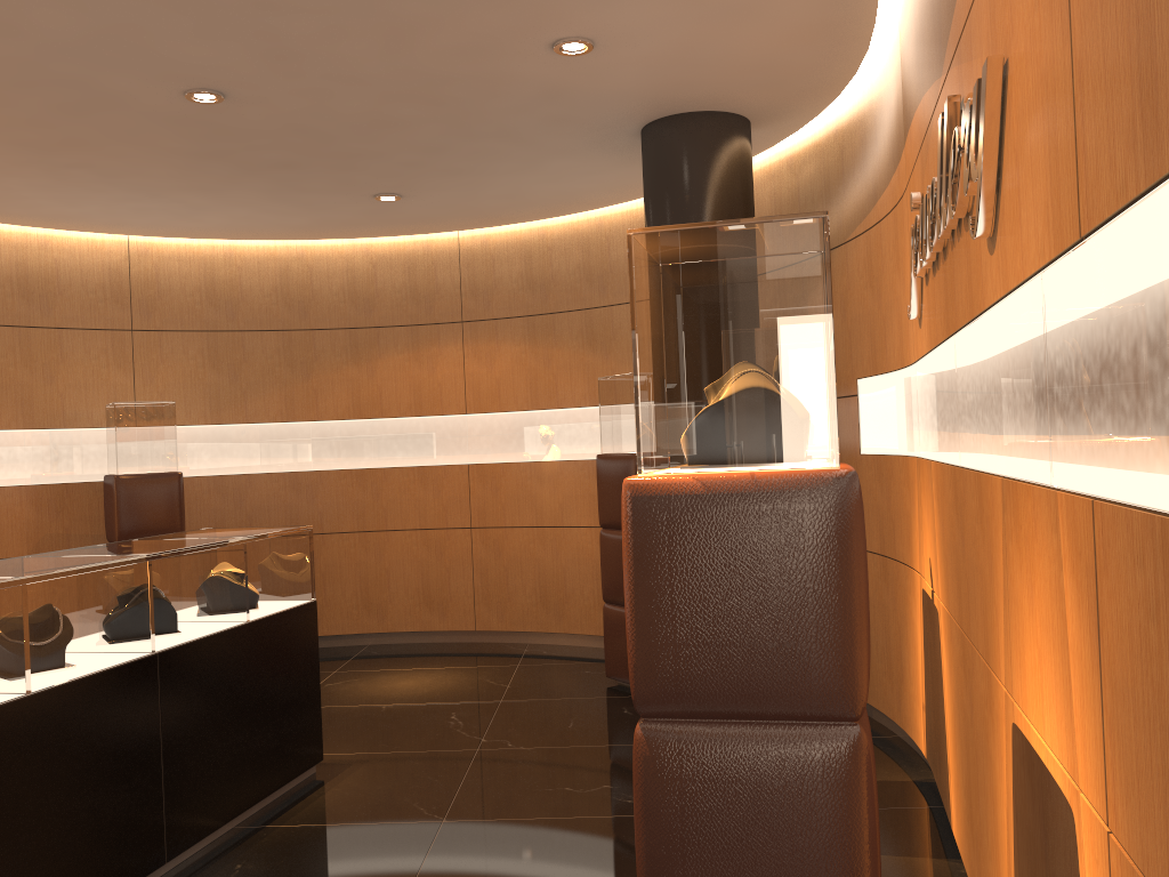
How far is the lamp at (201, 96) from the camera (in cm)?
483.0
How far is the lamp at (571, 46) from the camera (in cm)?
442.3
